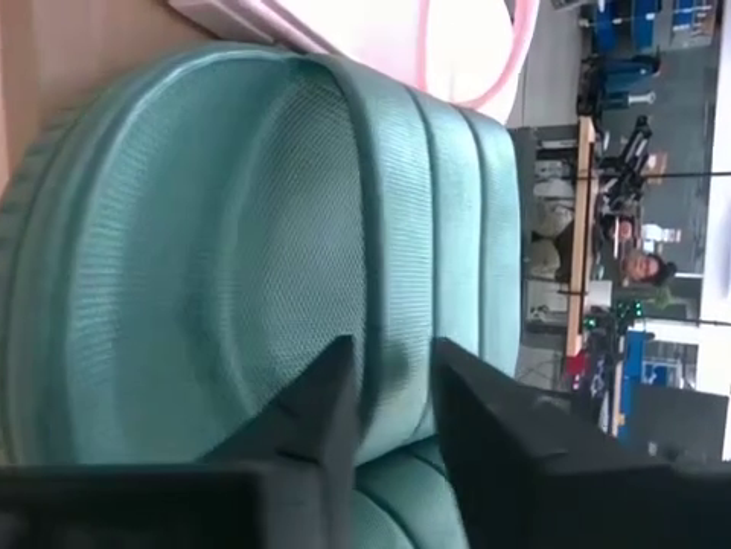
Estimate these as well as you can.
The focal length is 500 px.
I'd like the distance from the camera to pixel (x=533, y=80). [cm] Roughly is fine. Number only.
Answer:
470
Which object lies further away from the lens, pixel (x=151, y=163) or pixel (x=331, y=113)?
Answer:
pixel (x=331, y=113)
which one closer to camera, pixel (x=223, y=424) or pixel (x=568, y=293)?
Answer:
pixel (x=223, y=424)
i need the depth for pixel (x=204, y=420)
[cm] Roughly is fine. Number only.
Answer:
11
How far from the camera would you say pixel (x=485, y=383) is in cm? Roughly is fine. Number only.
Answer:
8
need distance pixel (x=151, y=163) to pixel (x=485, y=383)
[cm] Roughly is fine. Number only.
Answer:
8
